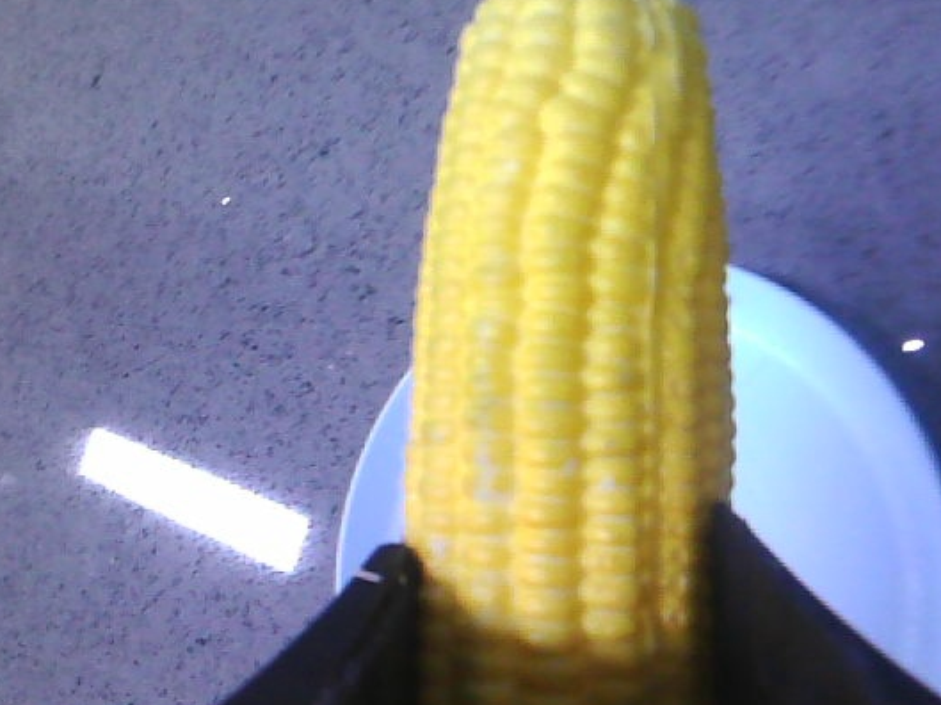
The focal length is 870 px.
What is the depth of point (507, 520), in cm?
10.8
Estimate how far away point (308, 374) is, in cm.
34.2
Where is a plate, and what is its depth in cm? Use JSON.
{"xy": [844, 494], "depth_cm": 23.3}
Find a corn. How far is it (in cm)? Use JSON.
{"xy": [570, 388], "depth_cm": 10.9}
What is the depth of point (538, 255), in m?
0.112
